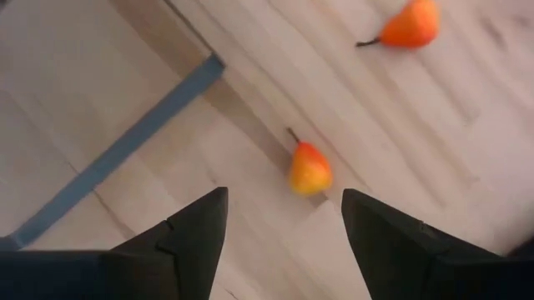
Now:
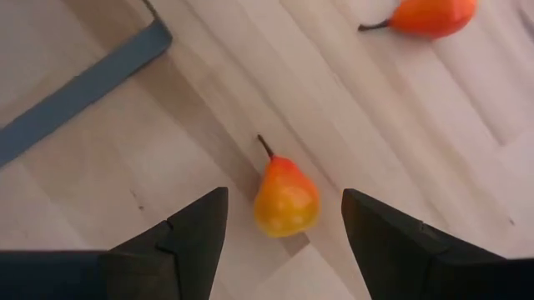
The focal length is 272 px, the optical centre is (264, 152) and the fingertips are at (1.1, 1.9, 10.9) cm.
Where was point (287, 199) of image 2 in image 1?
[310, 171]
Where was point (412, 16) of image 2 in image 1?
[395, 33]
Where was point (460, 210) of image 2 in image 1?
[437, 173]
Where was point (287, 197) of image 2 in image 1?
[310, 169]
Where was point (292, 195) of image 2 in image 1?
[313, 167]
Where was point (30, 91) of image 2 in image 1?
[135, 110]
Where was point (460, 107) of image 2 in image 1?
[436, 99]
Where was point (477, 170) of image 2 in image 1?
[450, 143]
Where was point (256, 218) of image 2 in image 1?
[290, 184]
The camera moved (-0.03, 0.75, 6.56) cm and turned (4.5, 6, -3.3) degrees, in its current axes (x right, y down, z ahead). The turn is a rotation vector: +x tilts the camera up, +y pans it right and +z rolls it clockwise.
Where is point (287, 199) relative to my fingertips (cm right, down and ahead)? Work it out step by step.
Same point in image 1: (310, 171)
Lens distortion: small
Without the rotation = (310, 171) rotated by (-4.5, -6, 3.3) degrees = (280, 194)
Shift in x = 280 - 287 = -7 px, too small to triangulate
Depth ≈ 11.9 cm
Right of the camera = (x - centre x) · depth / focal length = (287 - 264) · 11.9 / 272 = 1.0 cm
Down from the camera = (y - centre y) · depth / focal length = (199 - 152) · 11.9 / 272 = 2.1 cm
From the fingertips = (right, down, depth) - fingertips = (1.0, 2.1, 11.9) - (1.1, 1.9, 10.9) = (-0.1, 0.2, 1.0) cm
Between the fingers? maybe
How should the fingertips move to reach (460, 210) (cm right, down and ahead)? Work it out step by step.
Same point in image 1: (437, 173)
Lens distortion: small
Without the rotation = (437, 173) rotated by (-4.5, -6, 3.3) degrees = (399, 202)
Shift in x = 399 - 460 = -61 px
Pixels from centre = 399 - 264 = 135 px
Depth = (focal length · move right - pixels from centre · move ahead) / shift = (272 · (-0.03) - 135 · 6.56) / (-61) = (-8.16 - 885.6) / (-61) = -893.76 / (-61) = 14.7 cm
Right of the camera ≈ 10.8 cm
Down from the camera ≈ 3.2 cm
From the fingertips = (right, down, depth) - fingertips = (10.8, 3.2, 14.7) - (1.1, 1.9, 10.9) = (9.7, 1.3, 3.8) cm
Between the fingers? no
